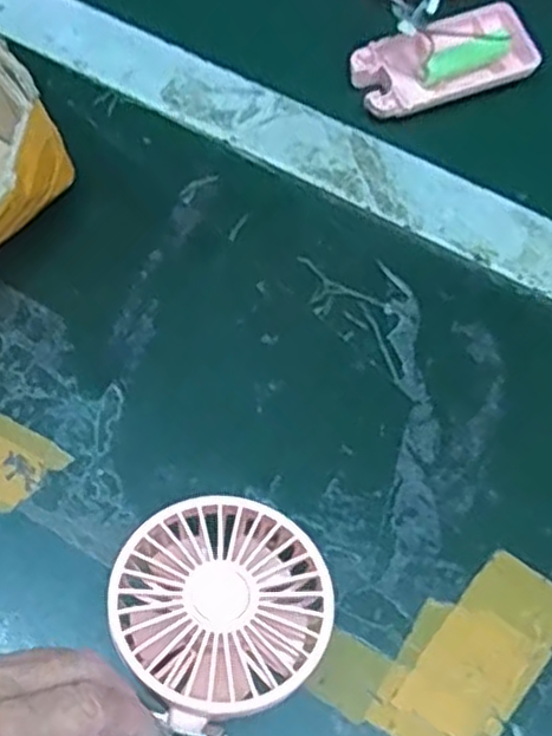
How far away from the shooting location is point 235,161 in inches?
17.99

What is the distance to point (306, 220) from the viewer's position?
441 mm

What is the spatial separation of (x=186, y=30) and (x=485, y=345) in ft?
1.191

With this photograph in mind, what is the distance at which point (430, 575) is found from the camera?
1.186 feet

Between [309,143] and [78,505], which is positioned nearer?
[78,505]

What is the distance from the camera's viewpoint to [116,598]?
297 mm

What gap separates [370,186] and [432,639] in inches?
9.21

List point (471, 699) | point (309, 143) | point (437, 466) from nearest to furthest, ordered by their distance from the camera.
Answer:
point (471, 699)
point (437, 466)
point (309, 143)

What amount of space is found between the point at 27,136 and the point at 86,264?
0.069 m

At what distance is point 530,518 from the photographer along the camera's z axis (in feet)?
1.248

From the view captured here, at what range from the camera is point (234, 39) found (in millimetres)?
660

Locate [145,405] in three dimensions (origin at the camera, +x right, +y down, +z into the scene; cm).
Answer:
(-6.3, 2.0, 38.3)

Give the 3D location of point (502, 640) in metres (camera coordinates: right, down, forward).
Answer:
(0.099, 0.121, 0.352)

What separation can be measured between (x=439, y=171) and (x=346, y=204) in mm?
51

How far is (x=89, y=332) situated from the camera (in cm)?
39.8

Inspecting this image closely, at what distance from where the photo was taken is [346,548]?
0.362m

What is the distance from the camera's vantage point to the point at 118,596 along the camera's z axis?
29.7 centimetres

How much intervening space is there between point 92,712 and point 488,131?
0.383 meters

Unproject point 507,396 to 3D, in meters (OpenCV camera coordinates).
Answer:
(0.108, 0.018, 0.409)

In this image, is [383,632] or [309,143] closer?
[383,632]

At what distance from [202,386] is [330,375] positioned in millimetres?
62

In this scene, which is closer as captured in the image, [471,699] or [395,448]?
[471,699]

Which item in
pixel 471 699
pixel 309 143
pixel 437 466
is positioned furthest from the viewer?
pixel 309 143
